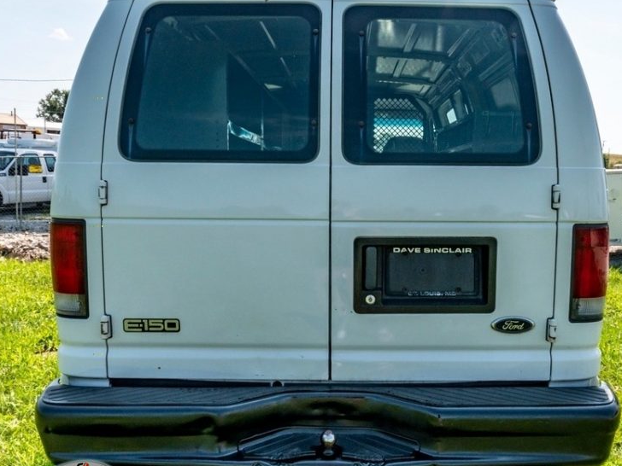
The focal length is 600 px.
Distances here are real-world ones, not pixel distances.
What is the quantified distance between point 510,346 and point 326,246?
3.00ft

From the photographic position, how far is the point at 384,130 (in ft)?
8.53

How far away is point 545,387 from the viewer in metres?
2.59

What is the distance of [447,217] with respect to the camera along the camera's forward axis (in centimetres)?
251

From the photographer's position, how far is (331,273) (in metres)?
2.56

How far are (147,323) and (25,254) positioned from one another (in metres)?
8.54

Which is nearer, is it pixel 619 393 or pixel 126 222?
pixel 126 222

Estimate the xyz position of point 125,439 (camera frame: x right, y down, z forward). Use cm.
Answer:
(-74, 83, 245)

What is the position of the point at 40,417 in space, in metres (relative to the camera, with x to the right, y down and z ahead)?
(-1.09, 0.74, 2.47)

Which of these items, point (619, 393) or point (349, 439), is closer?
point (349, 439)

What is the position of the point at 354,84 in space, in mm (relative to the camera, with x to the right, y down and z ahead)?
(187, -640, 2603)

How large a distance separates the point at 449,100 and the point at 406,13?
465mm

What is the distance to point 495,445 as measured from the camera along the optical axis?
2.42 m

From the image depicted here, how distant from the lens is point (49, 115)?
3061 inches

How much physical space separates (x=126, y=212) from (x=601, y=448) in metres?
2.18

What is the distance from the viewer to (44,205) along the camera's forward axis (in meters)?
16.4

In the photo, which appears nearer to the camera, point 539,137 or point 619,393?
point 539,137

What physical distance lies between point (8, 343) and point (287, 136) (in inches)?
156

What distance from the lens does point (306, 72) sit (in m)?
2.63

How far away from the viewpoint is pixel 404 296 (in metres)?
2.59

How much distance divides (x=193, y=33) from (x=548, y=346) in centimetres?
209
